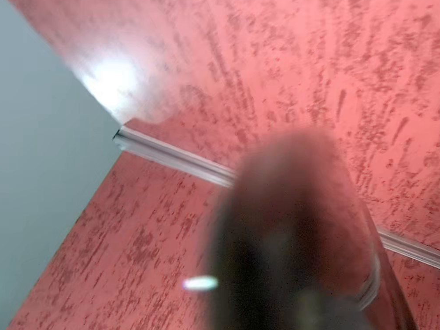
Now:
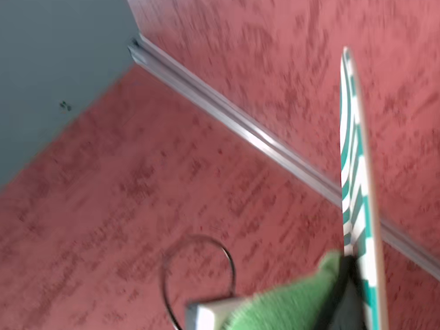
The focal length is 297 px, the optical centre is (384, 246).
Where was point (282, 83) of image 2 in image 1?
[233, 129]
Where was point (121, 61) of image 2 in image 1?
[112, 154]
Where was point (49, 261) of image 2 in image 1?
out of view
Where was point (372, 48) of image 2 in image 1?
[275, 70]
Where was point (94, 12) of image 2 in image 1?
[75, 119]
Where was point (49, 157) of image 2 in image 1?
[68, 248]
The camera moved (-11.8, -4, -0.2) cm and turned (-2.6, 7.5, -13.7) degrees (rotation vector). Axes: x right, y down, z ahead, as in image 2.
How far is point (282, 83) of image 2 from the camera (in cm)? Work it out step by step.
Same point in image 1: (233, 129)
Lens distortion: small, but non-square pixels can throw off triangulation
Estimated depth ~ 48.7 cm
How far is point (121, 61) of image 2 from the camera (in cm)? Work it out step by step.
Same point in image 1: (112, 154)
Lens distortion: small, but non-square pixels can throw off triangulation
Estimated depth ~ 56.2 cm
